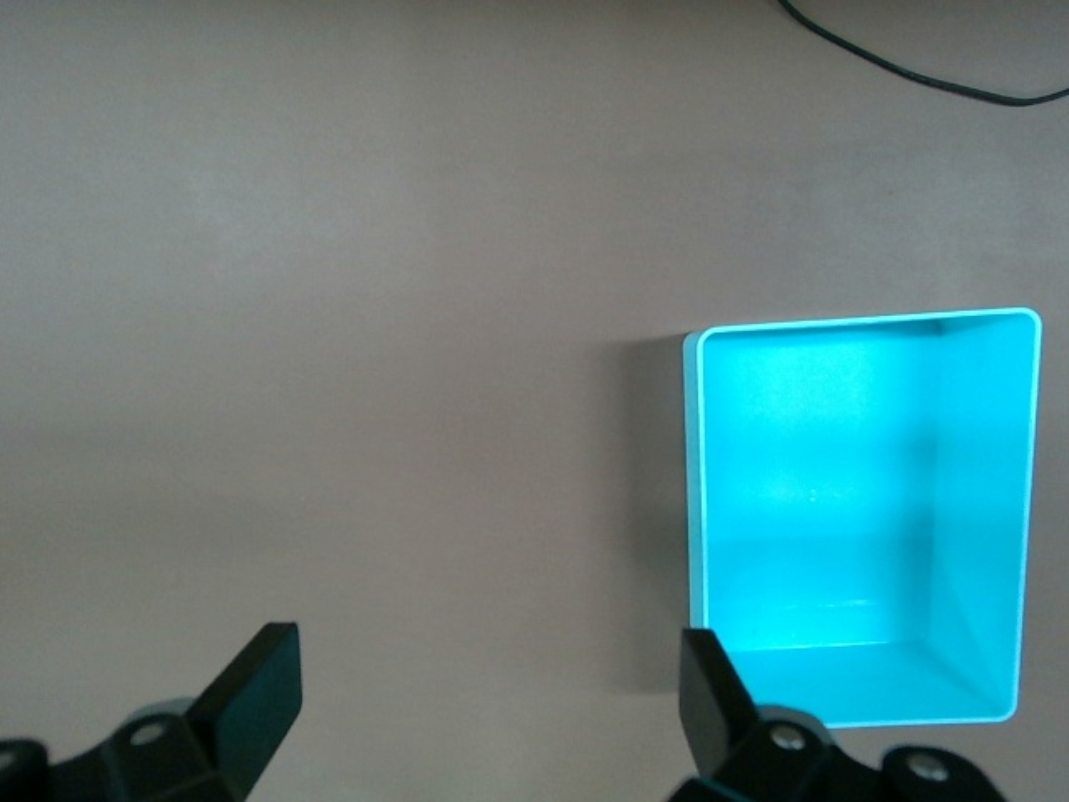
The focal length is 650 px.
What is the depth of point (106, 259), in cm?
54.6
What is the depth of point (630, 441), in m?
0.565
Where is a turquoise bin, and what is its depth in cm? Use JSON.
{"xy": [859, 446], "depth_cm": 56.1}
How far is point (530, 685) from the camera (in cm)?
60.4
